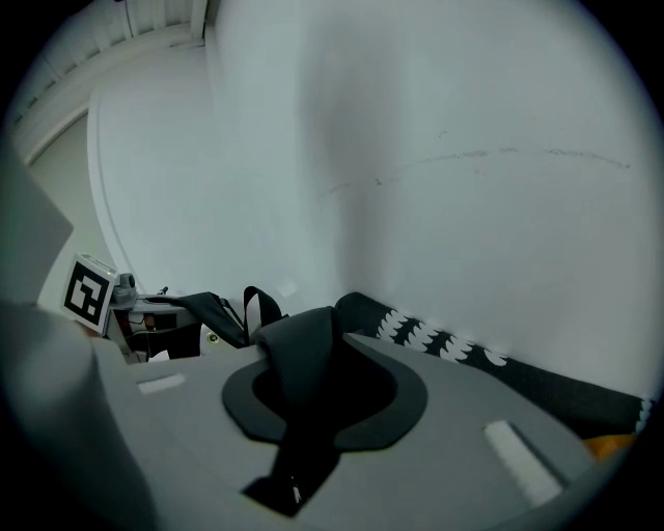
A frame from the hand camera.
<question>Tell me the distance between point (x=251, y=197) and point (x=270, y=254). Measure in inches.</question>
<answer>16.3</answer>
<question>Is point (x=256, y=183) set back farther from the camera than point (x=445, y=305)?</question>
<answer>Yes.</answer>
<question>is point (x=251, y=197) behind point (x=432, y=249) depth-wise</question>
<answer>Yes.</answer>
